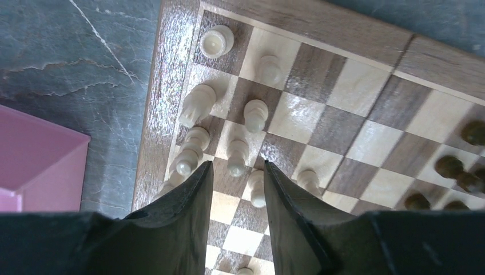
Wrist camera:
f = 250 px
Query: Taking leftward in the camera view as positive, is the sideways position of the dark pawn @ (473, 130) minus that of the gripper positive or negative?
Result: Negative.
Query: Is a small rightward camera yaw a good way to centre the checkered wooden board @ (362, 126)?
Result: Yes.
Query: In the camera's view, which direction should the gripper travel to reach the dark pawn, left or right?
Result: Right.
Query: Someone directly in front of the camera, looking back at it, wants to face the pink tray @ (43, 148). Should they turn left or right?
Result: Right.
